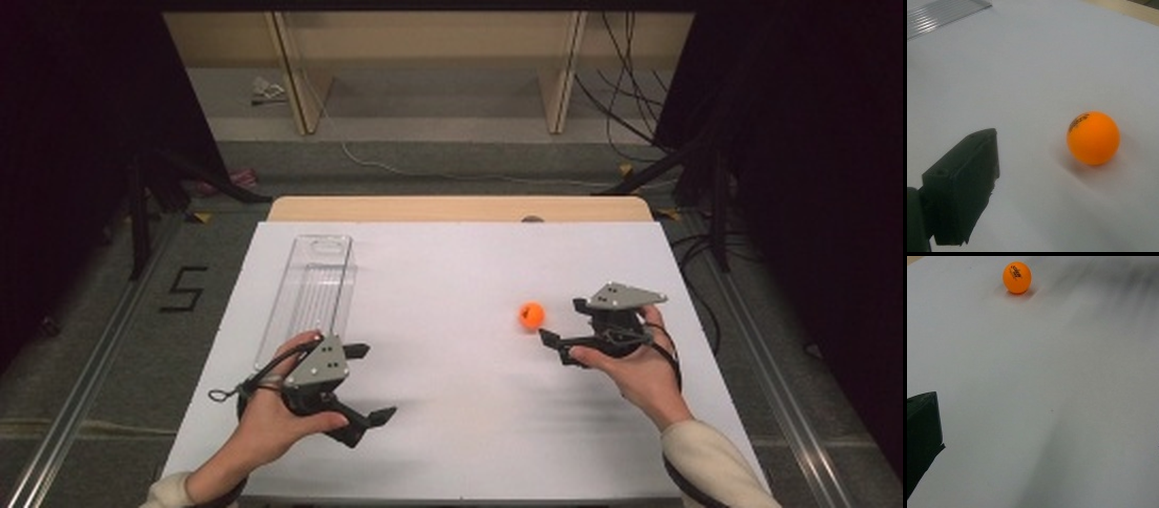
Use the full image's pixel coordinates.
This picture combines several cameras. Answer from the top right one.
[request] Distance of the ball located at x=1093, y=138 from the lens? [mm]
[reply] 161
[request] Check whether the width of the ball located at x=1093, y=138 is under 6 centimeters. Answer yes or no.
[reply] yes
